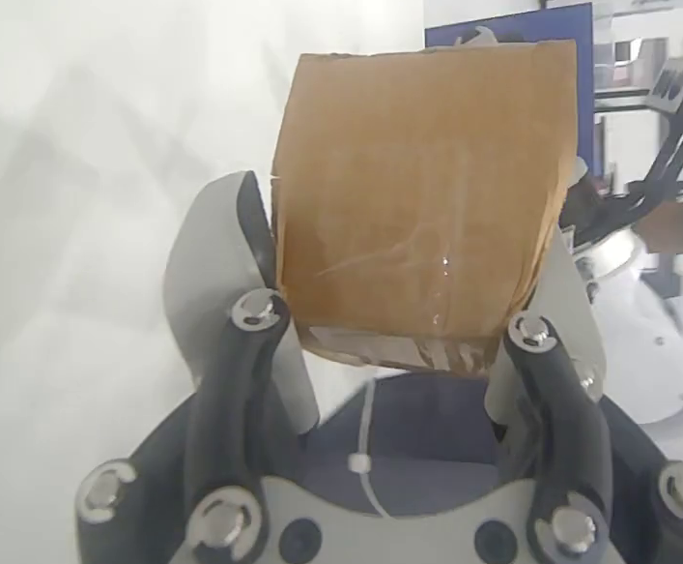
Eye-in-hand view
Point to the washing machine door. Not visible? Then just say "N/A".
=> N/A
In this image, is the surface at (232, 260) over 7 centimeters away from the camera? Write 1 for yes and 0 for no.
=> 1
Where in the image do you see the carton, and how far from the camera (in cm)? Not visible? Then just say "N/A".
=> (422, 204), 10.9 centimeters
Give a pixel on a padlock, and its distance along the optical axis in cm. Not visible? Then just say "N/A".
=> N/A
